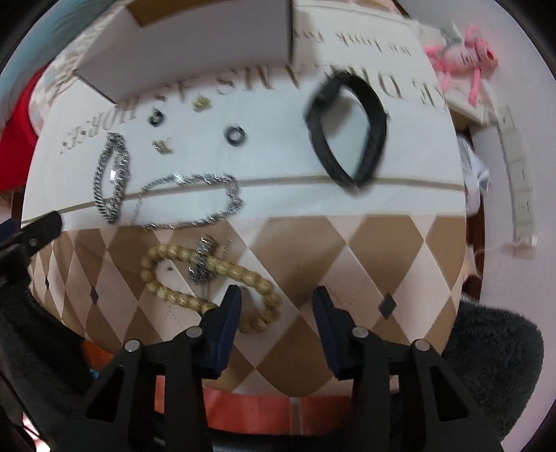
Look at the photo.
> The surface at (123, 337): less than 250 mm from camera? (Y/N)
Y.
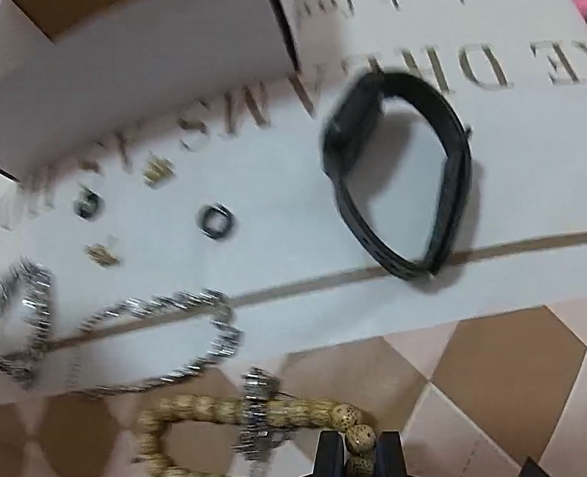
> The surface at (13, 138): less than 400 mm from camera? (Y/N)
Y.
